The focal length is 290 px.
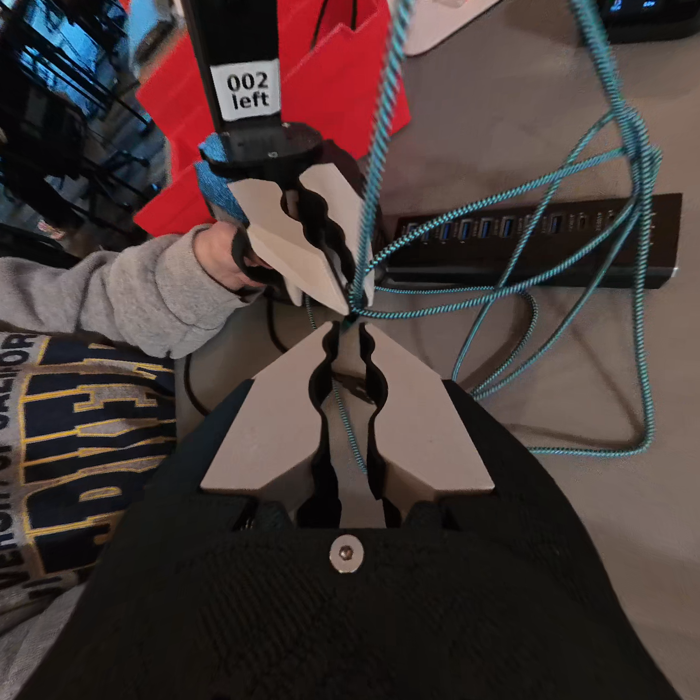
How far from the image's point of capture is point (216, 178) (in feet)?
0.537

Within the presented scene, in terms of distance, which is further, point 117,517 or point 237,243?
point 117,517

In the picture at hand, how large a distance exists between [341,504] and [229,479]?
0.633 ft

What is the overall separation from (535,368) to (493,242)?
8.9 cm

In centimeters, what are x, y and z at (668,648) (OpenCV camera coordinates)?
(15.4, 14.4, 14.2)

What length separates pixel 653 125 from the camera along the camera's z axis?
0.193 m

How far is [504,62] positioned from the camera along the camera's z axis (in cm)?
25.4

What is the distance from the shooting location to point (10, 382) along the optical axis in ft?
0.880

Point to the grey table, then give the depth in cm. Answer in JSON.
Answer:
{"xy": [492, 113], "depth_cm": 24.8}

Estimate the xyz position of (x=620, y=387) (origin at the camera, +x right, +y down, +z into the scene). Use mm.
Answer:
(158, 22, 172)

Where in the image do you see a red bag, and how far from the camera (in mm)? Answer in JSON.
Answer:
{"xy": [333, 94], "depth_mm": 238}

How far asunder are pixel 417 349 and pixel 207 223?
0.835 ft

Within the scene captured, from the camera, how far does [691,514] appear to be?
0.487 feet

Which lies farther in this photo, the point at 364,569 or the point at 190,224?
the point at 190,224

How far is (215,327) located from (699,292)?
387 millimetres

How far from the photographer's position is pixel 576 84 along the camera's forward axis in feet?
0.728

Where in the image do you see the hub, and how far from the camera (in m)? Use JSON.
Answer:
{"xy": [530, 238], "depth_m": 0.190}

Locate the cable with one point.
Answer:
(382, 151)

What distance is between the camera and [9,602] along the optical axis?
0.701 ft

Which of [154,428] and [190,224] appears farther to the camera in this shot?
[154,428]

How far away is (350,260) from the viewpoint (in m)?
0.133
